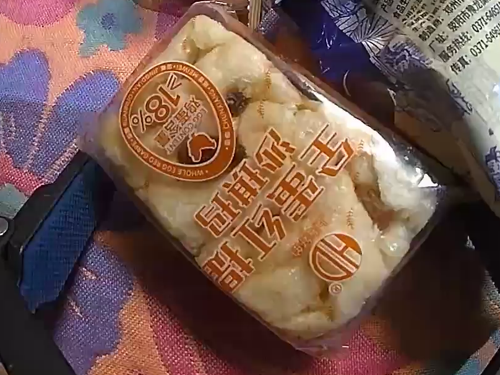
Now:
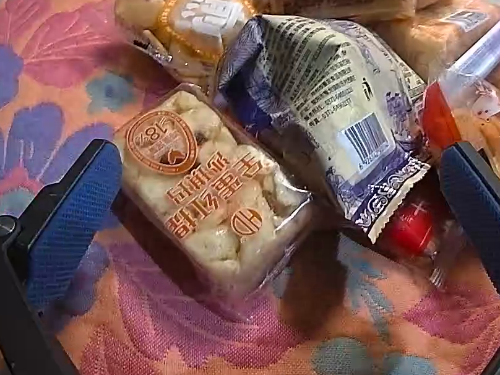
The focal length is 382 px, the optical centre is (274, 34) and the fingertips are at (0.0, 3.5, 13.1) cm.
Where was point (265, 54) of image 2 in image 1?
out of view
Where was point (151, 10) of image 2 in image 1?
out of view
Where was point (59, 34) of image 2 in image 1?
out of view
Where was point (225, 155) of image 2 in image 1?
[284, 135]
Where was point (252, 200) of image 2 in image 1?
[342, 213]
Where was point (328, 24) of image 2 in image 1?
out of view
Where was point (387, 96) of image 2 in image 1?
out of view
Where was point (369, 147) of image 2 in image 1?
out of view
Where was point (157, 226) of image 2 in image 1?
[192, 262]
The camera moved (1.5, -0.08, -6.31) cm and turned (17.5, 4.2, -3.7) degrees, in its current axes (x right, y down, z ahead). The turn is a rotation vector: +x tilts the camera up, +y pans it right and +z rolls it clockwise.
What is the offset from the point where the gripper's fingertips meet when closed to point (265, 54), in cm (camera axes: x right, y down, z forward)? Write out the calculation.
Match in image 1: out of view, so can't triangulate
Depth ≈ 15.7 cm
Right of the camera = (x - centre x) × depth / focal length = (265 - 274) × 15.7 / 382 = -0.4 cm
Down from the camera = (y - centre y) × depth / focal length = (54 - 34) × 15.7 / 382 = 0.8 cm
Offset = (right, down, depth) - fingertips = (-0.4, 0.8, 15.7) - (0.0, 3.5, 13.1) = (-0.4, -2.7, 2.6) cm
Is that point where the fingertips would close? no
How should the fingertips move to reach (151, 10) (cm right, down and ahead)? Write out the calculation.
Match in image 1: out of view, so can't triangulate
Depth ≈ 18.5 cm
Right of the camera = (x - centre x) × depth / focal length = (151 - 274) × 18.5 / 382 = -6.0 cm
Down from the camera = (y - centre y) × depth / focal length = (10 - 34) × 18.5 / 382 = -1.2 cm
Offset = (right, down, depth) - fingertips = (-6.0, -1.2, 18.5) - (0.0, 3.5, 13.1) = (-6.0, -4.7, 5.4) cm
Is that point where the fingertips would close? no
